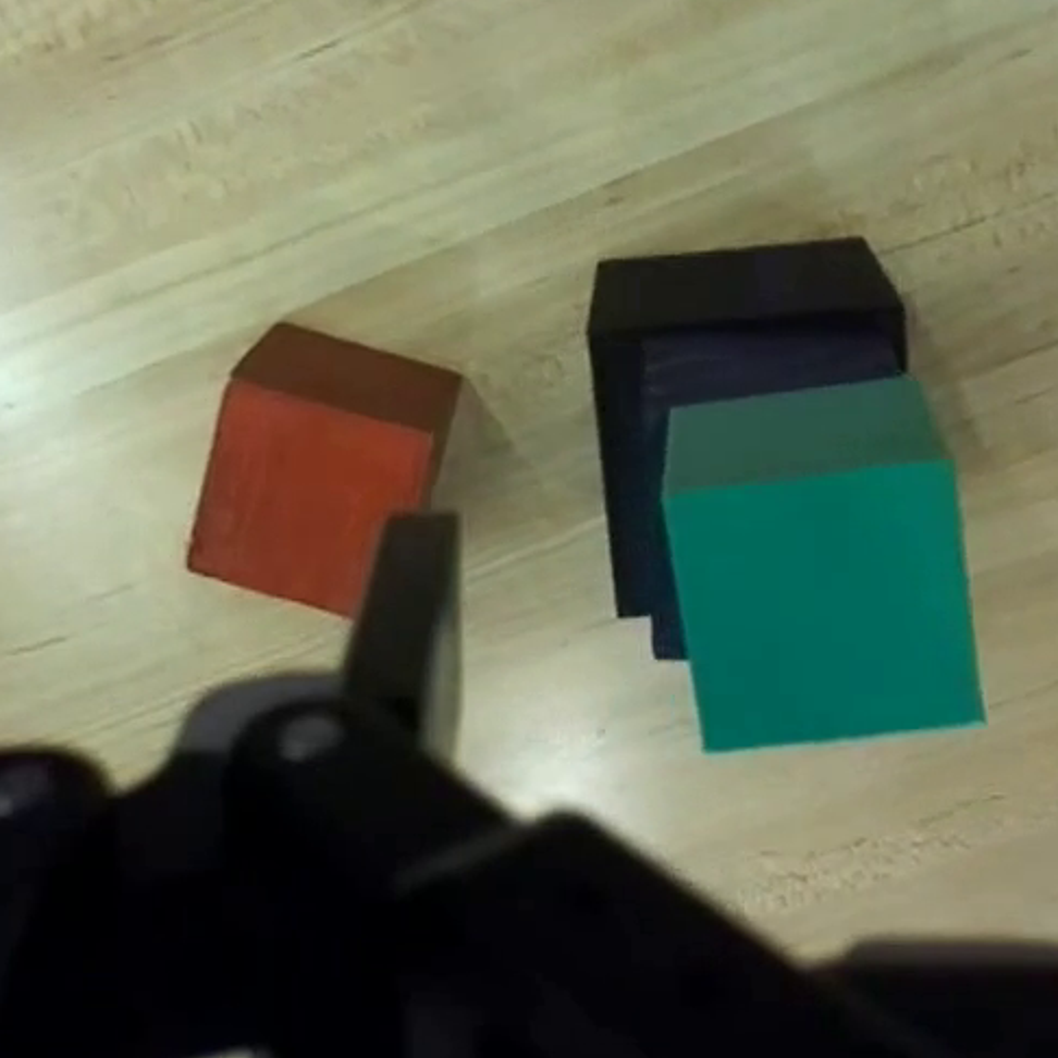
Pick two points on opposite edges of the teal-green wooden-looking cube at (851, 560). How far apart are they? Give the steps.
Actual size: about 4.4 cm
Edges: (676, 582), (963, 547)
Apparent size = sqrt((963 - 676)^2 + (582 - 547)^2) = 289 px
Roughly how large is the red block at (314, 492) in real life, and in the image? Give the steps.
Actual size: about 6.4 cm
Edges: (285, 597), (356, 345)
Apparent size = sqrt((356 - 285)^2 + (597 - 345)^2) = 262 px
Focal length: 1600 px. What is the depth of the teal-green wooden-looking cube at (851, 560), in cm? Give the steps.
Depth = focal length * actual size / apparent size = 1600 * 4.4 / 289 = 24.4 cm
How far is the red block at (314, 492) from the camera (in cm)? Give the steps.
Depth = focal length * actual size / apparent size = 1600 * 6.4 / 262 = 39.1 cm
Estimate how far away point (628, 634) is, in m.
0.429
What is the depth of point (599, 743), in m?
0.440
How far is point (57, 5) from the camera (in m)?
0.386
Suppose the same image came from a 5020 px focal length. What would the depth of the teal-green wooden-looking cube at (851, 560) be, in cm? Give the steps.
Depth = focal length * actual size / apparent size = 5020 * 4.4 / 289 = 76.4 cm
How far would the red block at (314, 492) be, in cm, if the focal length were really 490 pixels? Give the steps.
Depth = focal length * actual size / apparent size = 490 * 6.4 / 262 = 12.0 cm
